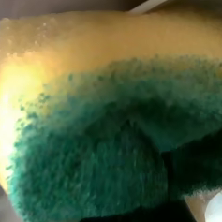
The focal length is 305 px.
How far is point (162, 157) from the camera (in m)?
0.07
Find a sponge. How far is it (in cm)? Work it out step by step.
Location: (149, 128)
Edge pixels: (138, 14), (157, 203)
Size in pixels = √((157 - 138)² + (203 - 14)²) = 190 px
Real size ≈ 4.3 cm
Distance = focal length × real size / size in pixels = 305 × 4.3 / 190 = 6.9 cm
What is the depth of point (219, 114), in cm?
6.2
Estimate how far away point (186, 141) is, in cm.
6.8
